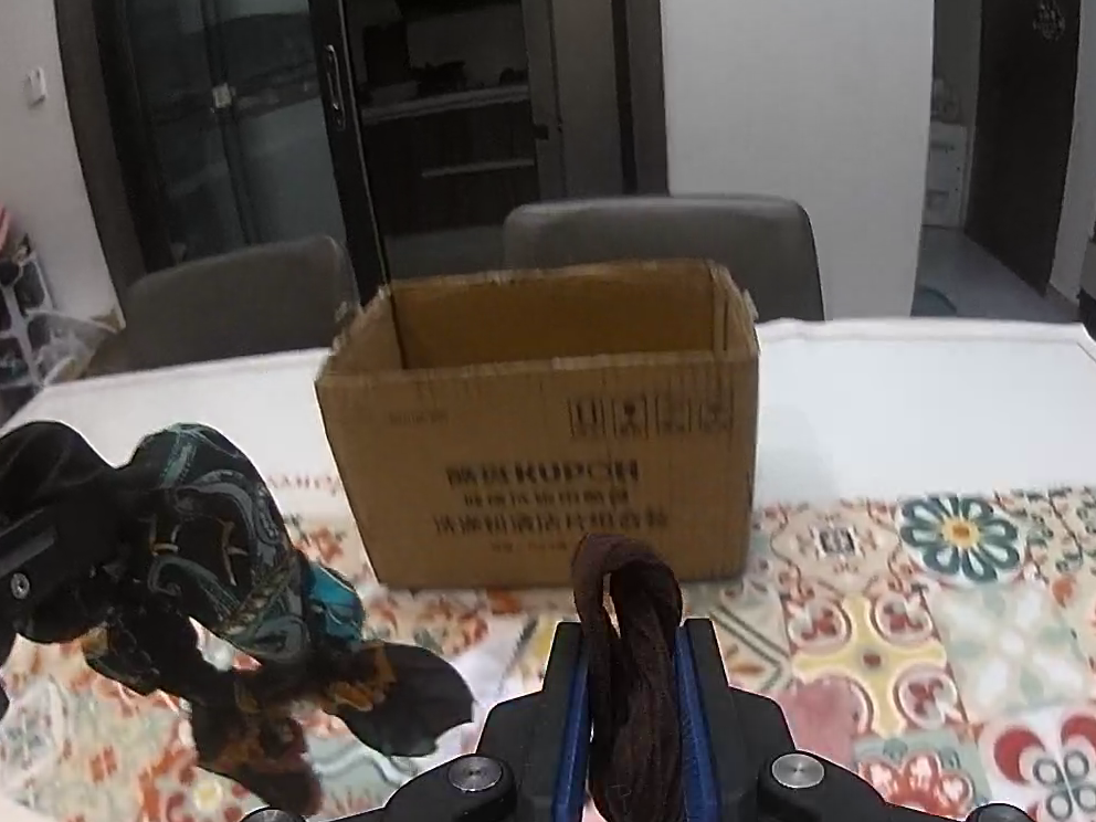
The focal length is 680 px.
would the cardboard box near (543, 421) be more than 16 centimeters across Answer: yes
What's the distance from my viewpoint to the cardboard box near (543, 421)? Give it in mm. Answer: 338
